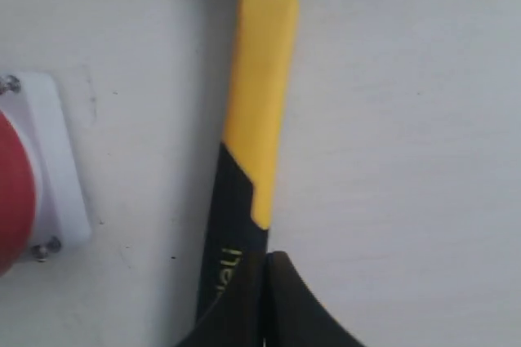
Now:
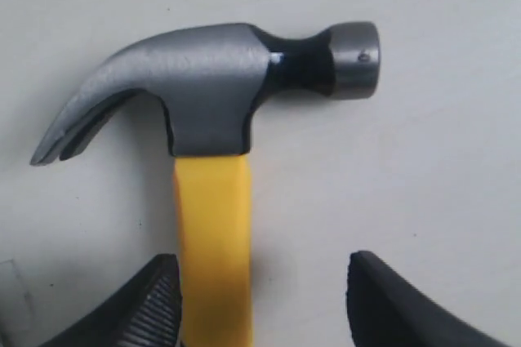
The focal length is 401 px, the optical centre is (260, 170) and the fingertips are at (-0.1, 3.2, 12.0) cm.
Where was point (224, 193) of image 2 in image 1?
[277, 16]
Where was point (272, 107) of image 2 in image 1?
out of view
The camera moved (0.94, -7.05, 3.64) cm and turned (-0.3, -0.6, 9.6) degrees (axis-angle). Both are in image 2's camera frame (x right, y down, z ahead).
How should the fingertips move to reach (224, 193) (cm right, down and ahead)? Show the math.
In image 1: (277, 16)
Lens distortion: small
Corrected for the turn = (277, 16) rotated by (0.3, 0.6, -9.6) degrees = (255, 13)
Shift in y = 13 - 193 = -180 px
Pixels from centre = 13 - 170 = -157 px
Depth = (focal length × move down - pixels from centre × move ahead) / shift = (401 × (-7.05) - (-157) × 3.64) / (-180) = (-2827.05 - (-571.48)) / (-180) = -2255.57 / (-180) = 12.5 cm
Right of the camera = (x - centre x) × depth / focal length = (224 - 260) × 12.5 / 401 = -1.1 cm
Down from the camera = (y - centre y) × depth / focal length = (193 - 170) × 12.5 / 401 = 0.7 cm
Offset = (right, down, depth) - fingertips = (-1.1, 0.7, 12.5) - (-0.1, 3.2, 12.0) = (-1.0, -2.5, 0.5) cm
Between the fingers? no
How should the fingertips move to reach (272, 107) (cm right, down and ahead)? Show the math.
In image 1: out of view, so can't triangulate
Estimated depth ≈ 14.6 cm
Right of the camera = (x - centre x) × depth / focal length = (272 - 260) × 14.6 / 401 = 0.4 cm
Down from the camera = (y - centre y) × depth / focal length = (107 - 170) × 14.6 / 401 = -2.3 cm
Offset = (right, down, depth) - fingertips = (0.4, -2.3, 14.6) - (-0.1, 3.2, 12.0) = (0.5, -5.5, 2.6) cm
Between the fingers? no
